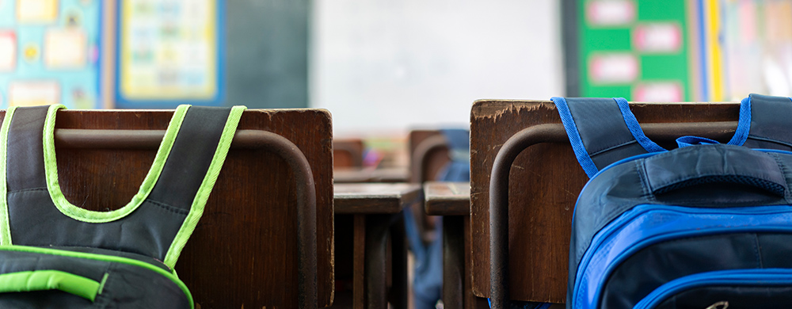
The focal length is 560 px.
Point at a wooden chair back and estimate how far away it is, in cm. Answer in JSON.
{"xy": [549, 185], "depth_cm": 66.6}
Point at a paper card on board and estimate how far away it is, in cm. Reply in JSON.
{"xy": [33, 93], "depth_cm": 337.1}
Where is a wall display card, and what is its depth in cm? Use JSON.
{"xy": [658, 37], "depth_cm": 324.1}
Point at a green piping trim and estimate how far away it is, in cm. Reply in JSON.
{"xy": [204, 187], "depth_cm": 63.1}
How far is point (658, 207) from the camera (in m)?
0.593
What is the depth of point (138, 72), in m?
3.471
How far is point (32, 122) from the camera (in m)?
0.634
